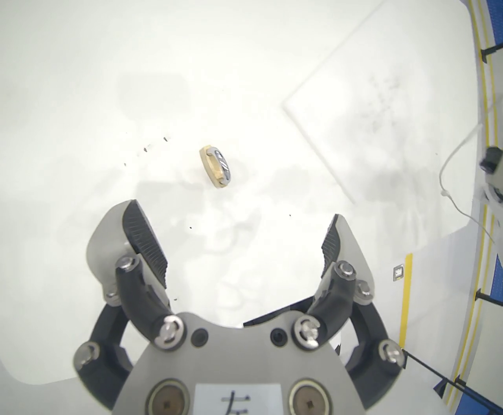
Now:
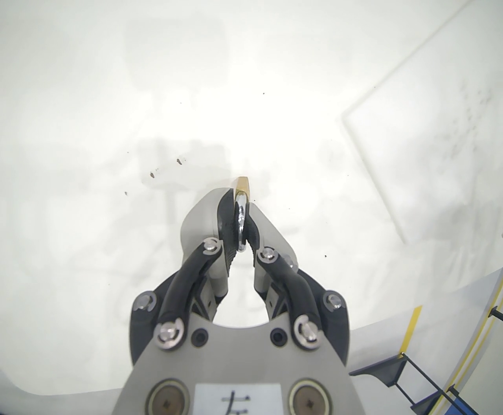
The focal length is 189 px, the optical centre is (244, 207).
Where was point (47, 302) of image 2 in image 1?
[50, 272]
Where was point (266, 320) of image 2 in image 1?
[249, 280]
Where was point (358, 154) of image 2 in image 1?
[298, 131]
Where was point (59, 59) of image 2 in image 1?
[74, 69]
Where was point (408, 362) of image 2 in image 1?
[409, 357]
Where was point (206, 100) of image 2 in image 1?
[181, 95]
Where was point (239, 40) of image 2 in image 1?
[201, 56]
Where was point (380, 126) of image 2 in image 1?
[311, 110]
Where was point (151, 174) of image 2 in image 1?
[143, 150]
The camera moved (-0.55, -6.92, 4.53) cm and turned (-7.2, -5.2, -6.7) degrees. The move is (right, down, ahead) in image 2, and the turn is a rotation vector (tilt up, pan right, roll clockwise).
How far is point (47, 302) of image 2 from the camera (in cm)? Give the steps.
Match in image 1: (50, 272)
Lens distortion: too large to triangulate
Depth ≈ 16.1 cm
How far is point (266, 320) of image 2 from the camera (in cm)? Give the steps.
Match in image 1: (249, 280)
Lens distortion: small
With the camera's turn undone = (249, 280) rotated by (7.2, 5.2, 6.7) degrees = (259, 255)
Disparity in y = 255 − 320 = -65 px
Pixels from centre = 255 − 207 = 48 px
Depth = (focal length × move down − pixels from centre × move ahead) ÷ disparity = (189 × (-6.92) − 48 × 4.53) ÷ (-65) = (-1307.88 − 217.44) ÷ (-65) = -1525.32 ÷ (-65) = 23.5 cm
